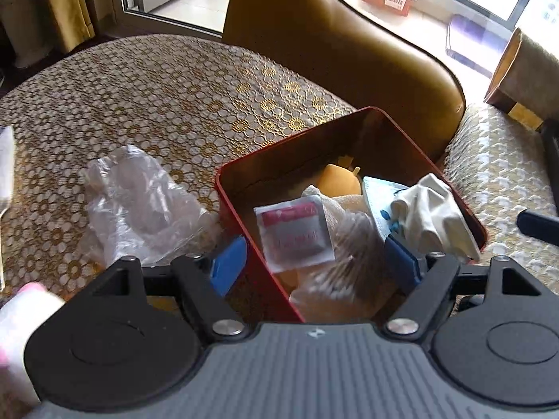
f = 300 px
Q: How wide is the packet at pixel (293, 229), for grasping purposes?
A: 48 mm
Q: For my depth test, please say which of the packet at pixel (293, 229) and the red tray at pixel (275, 173) is the farther object.
A: the red tray
Q: I'm wondering how far the packet at pixel (293, 229) is from the red tray at pixel (275, 173).
A: 88 mm
